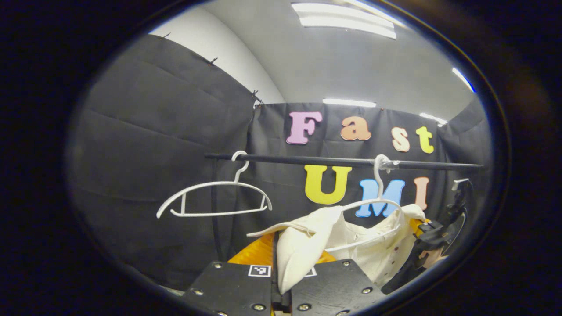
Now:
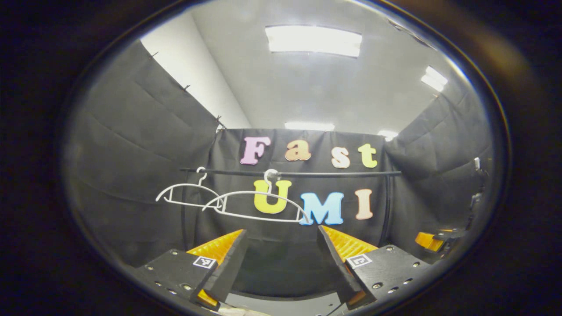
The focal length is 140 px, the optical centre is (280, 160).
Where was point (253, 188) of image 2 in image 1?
[304, 173]
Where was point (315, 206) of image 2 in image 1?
[375, 195]
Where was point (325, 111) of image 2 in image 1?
[367, 88]
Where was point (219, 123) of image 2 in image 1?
[256, 99]
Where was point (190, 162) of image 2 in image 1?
[225, 144]
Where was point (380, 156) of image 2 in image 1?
[435, 142]
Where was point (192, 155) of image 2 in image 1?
[227, 136]
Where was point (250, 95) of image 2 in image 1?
[285, 71]
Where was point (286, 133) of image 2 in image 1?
[339, 109]
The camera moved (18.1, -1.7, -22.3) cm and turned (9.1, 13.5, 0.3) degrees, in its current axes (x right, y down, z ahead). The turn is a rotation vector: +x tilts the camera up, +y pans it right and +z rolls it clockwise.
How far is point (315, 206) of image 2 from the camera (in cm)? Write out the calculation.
Match in image 1: (375, 195)
Lens distortion: too large to triangulate
Depth by eye ~ 102.0 cm
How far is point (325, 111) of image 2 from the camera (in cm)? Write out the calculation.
Match in image 1: (367, 88)
Lens distortion: too large to triangulate
Depth by eye ~ 288.0 cm
